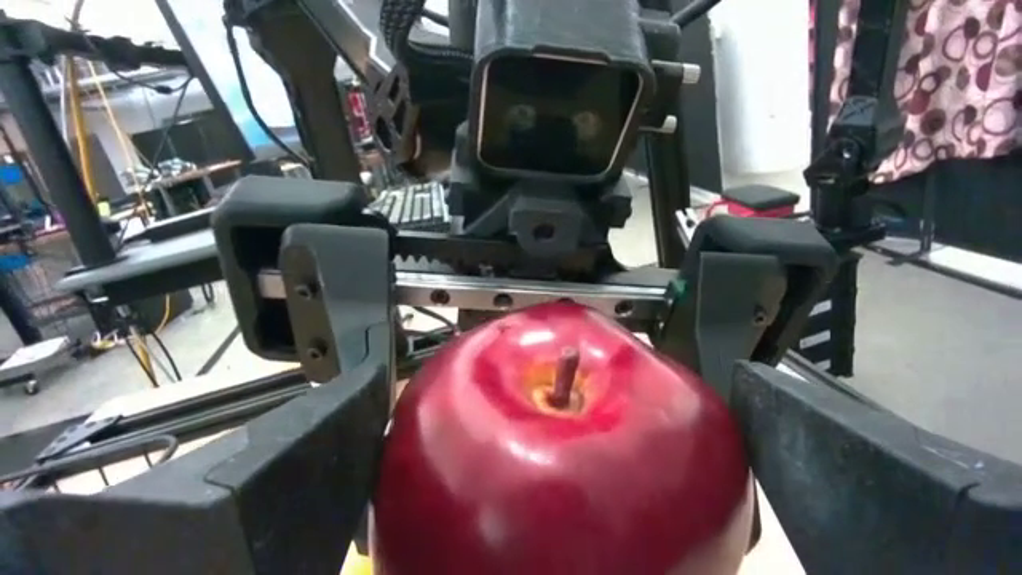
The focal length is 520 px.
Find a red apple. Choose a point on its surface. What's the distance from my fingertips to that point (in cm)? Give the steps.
Where the fingertips would meet: at (563, 382), depth ≈ 11.0 cm
Red apple: at (566, 470), depth ≈ 7.9 cm
Forward = object depth − fingertip depth = 7.9 − 11.0 = -3.1 cm
Right of the fingertips ≈ -0.2 cm
Down from the fingertips ≈ 0.8 cm
Total distance = √(forward² + right² + down²) = √((-3.1)² + (-0.2)² + 0.8²) = 3.2 cm
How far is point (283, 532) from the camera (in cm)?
6.7
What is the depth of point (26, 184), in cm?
350.4
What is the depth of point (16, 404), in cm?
294.3
